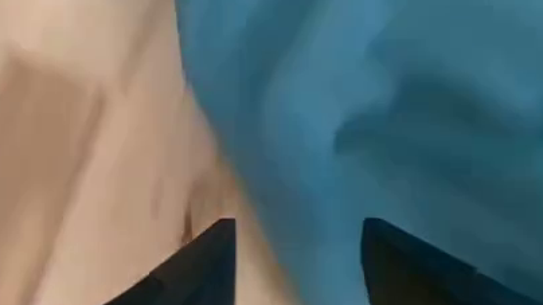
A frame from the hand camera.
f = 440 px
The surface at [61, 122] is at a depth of 14 cm.
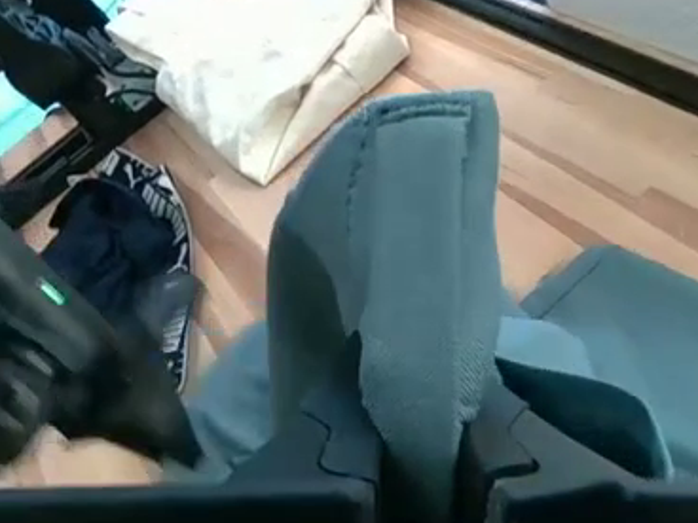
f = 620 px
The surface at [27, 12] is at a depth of 62 cm.
